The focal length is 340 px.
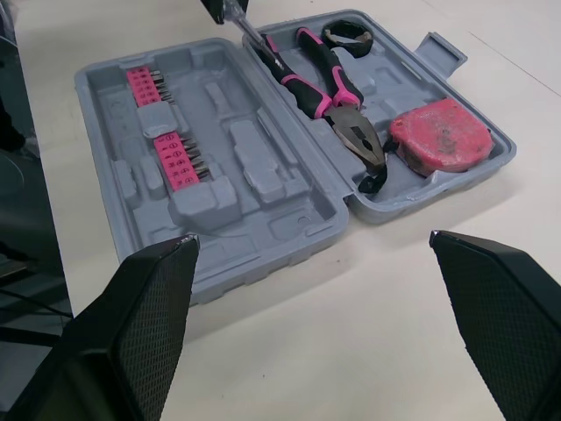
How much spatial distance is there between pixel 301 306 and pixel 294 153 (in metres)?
0.092

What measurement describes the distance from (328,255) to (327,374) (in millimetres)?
61

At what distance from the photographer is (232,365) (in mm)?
157

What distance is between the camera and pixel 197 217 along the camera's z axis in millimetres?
186

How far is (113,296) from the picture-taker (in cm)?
6.4

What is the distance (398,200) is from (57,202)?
20.1 centimetres

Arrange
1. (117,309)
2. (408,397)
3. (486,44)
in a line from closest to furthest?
(117,309)
(408,397)
(486,44)

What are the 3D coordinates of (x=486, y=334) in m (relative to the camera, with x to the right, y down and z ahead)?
(0.045, 0.027, 0.075)

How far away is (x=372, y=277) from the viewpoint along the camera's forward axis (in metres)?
0.184

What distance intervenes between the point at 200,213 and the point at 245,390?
0.296 ft

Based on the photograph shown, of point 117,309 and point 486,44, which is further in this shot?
point 486,44

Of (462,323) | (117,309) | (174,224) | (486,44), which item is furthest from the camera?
(486,44)

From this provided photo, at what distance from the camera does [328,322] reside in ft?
0.559

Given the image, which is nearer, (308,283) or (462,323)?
(462,323)

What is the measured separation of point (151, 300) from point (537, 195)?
24.8cm

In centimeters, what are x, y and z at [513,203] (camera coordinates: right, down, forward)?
(14.6, -0.4, 21.7)

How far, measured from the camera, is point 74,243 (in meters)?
0.190

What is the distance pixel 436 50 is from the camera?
0.864ft

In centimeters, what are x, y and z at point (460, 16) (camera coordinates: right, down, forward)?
(18.8, -20.5, 36.1)

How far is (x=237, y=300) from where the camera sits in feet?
0.570

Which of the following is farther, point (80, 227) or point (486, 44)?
point (486, 44)

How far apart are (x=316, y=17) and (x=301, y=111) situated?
0.397ft

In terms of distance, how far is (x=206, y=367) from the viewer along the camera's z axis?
0.156 metres
